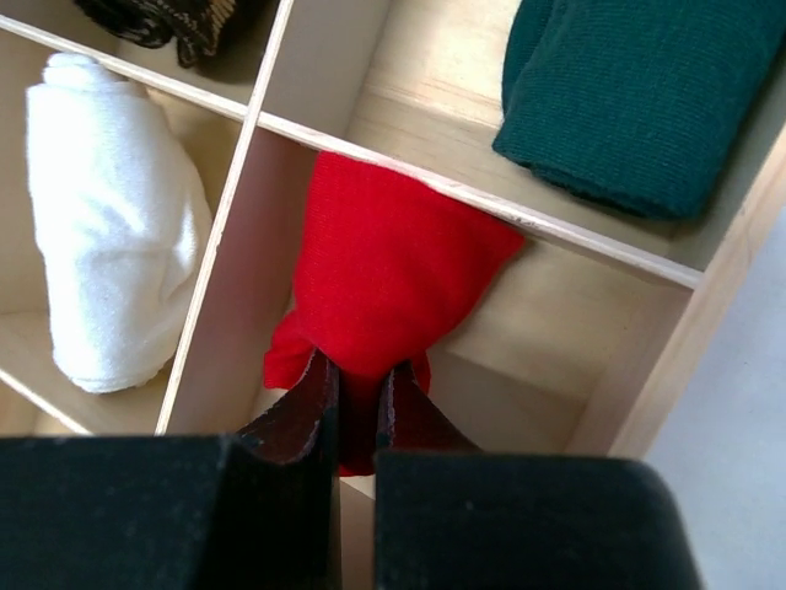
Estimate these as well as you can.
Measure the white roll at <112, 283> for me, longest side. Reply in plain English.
4 inches or so.
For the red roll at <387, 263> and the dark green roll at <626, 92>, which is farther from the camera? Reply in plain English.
The red roll.
